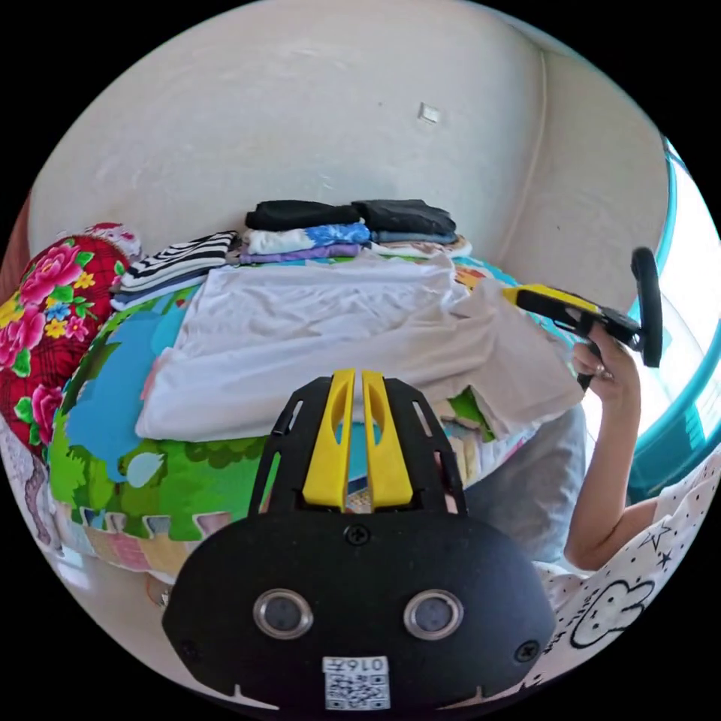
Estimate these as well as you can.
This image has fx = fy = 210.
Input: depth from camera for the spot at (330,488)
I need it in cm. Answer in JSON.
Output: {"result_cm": 6.3}
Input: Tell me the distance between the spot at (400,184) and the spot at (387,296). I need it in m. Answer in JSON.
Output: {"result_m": 0.861}
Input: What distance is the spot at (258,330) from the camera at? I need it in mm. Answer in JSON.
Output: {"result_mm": 358}
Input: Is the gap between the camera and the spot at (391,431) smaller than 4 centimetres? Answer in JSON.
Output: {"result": false}
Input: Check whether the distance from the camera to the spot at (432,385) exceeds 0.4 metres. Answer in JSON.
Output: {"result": false}
